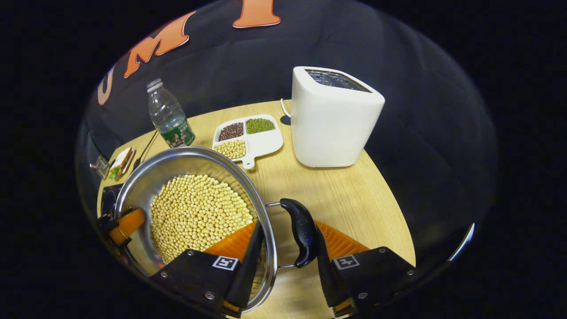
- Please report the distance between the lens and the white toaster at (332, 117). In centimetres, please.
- 15.9 centimeters
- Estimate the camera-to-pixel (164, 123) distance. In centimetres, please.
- 17.5 centimeters
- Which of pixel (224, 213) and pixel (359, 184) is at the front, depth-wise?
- pixel (224, 213)
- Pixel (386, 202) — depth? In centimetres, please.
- 19.9 centimeters
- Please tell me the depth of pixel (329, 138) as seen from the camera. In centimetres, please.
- 18.9 centimeters
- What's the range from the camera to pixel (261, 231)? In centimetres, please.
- 12.2 centimeters
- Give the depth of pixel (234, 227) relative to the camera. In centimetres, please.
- 17.2 centimeters
